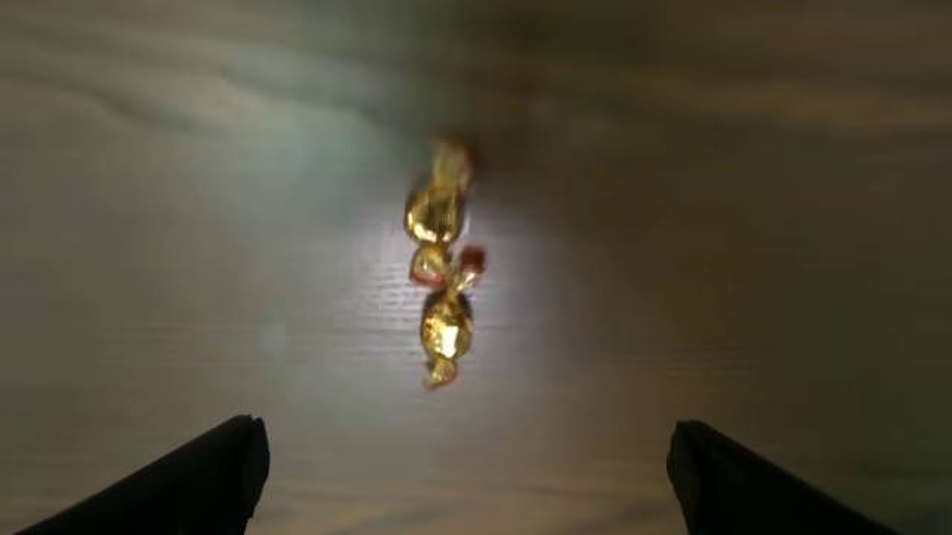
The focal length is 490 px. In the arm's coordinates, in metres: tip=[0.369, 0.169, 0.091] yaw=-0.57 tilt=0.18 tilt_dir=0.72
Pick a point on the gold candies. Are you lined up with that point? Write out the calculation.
Gold candies: pixel (439, 283)
Where the gripper would land: (465, 266)
Gap right in the image ≈ -0.010 m
Gap up in the image ≈ -0.005 m
Image right, in the arm's axes = (cos(yaw), sin(yaw)) = (cos(-0.57), sin(-0.57)) = (0.842, -0.540)
Image up, in the arm's axes = (-sin(yaw), cos(yaw)) = (0.540, 0.842)
Move = gap right × image right + gap up × image up = -0.010 × (0.842, -0.540) + (-0.005) × (0.540, 0.842) = (-0.011, 0.001) m
New position = tip + move = (0.369, 0.169) + (-0.011, 0.001) = (0.358, 0.170) m
Length of the move = √((-0.011)² + 0.001²) = 0.011 m
Lined up (within 0.02 m)? 0.011 < 0.02, so yes
